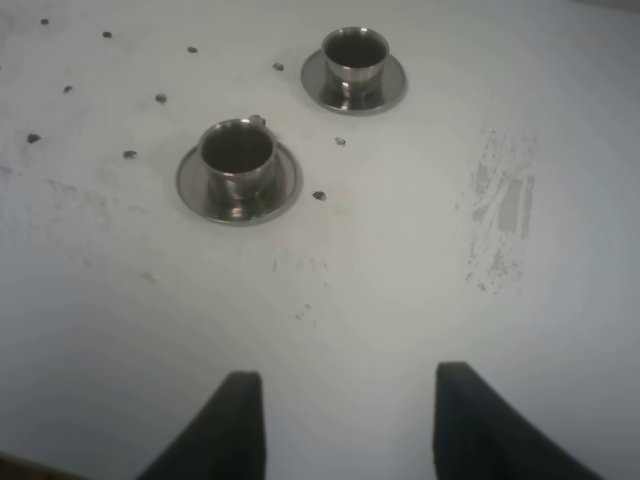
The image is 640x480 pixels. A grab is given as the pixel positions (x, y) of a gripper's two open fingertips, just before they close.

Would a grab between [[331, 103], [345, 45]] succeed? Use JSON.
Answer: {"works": true}

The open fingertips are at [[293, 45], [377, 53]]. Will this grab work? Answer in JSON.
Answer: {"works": false, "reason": "slips"}

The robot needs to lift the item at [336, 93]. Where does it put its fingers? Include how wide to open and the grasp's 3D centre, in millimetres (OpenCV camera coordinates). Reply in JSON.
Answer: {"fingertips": [[309, 71], [397, 77]], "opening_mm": 79, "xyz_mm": [28, -150, 550]}

